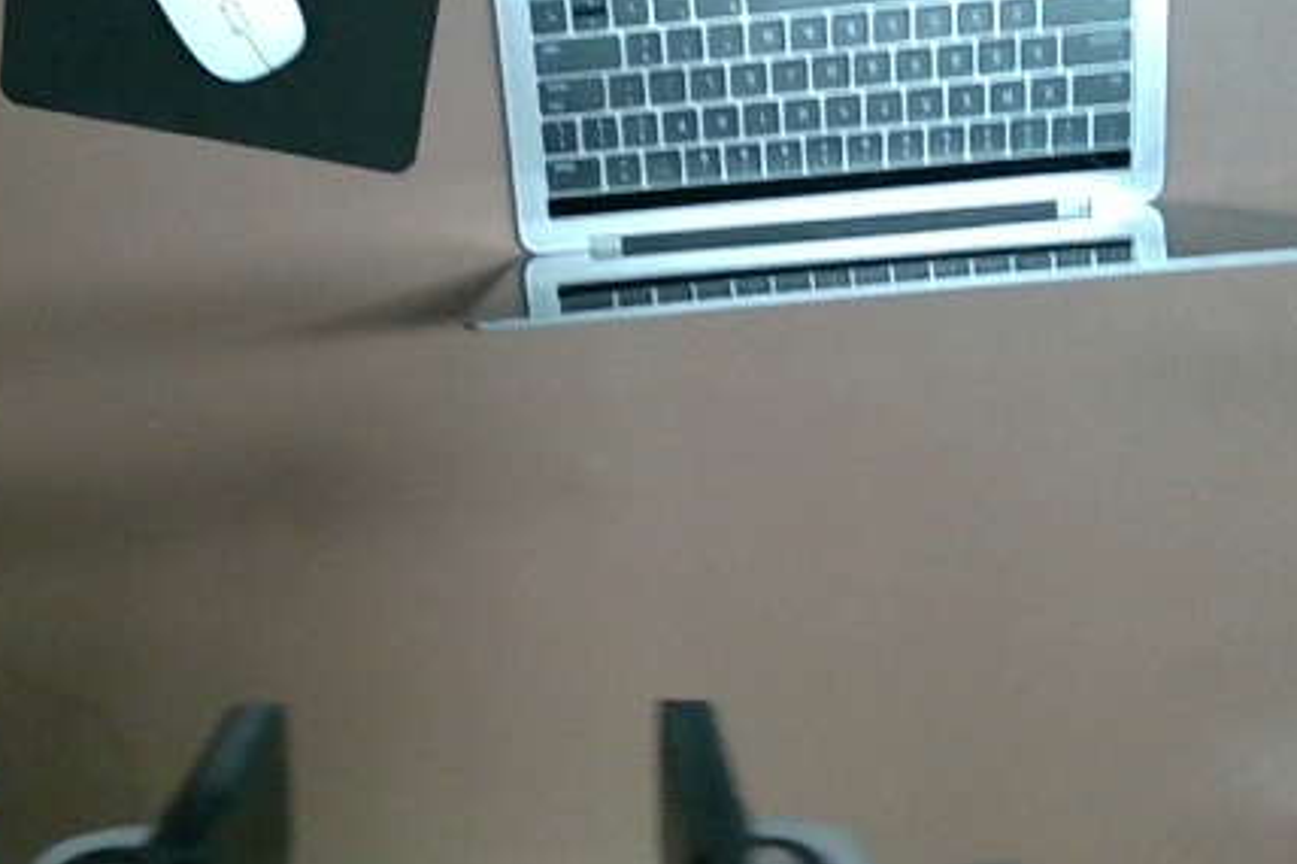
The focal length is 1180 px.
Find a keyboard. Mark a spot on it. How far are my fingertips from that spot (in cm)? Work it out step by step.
Where the fingertips would meet: pixel (472, 763), depth ~ 16.4 cm
Keyboard: pixel (931, 71), depth ~ 53.6 cm
Ahead = object depth - fingertip depth = 53.6 - 16.4 = 37.2 cm
Right of the fingertips ~ 18.7 cm
Down from the fingertips ~ -17.6 cm
Total distance = sqrt(ahead**2 + right**2 + down**2) = sqrt(37.2**2 + 18.7**2 + (-17.6)**2) = 45.2 cm
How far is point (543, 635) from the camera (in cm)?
62.0
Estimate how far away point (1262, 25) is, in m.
0.53
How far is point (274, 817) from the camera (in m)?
0.16
